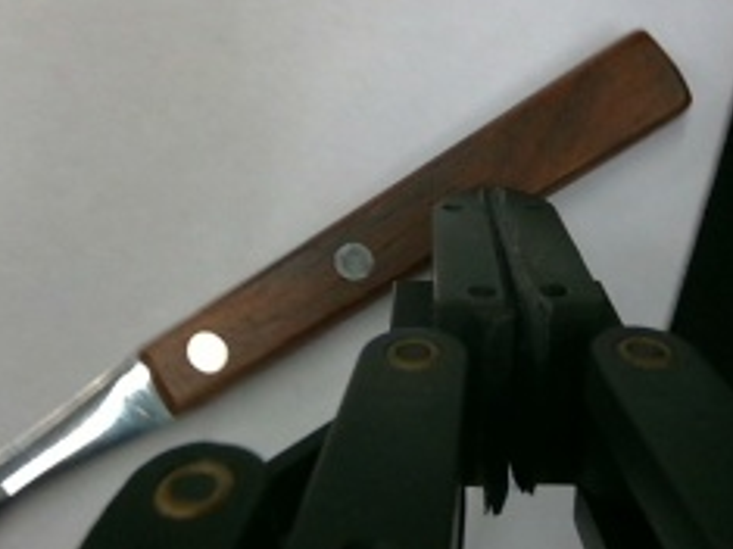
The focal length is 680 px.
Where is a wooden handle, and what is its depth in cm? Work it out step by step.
Position in the image: (606, 104)
Opposite edges: (156, 381), (671, 63)
Size in the image = √((671 − 156)² + (381 − 63)²) = 605 px
True size ≈ 9.3 cm
Distance = focal length × true size ÷ size in the image = 680 × 9.3 ÷ 605 = 10.5 cm
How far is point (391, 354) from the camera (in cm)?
6.9
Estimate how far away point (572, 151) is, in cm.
9.7
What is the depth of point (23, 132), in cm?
11.7
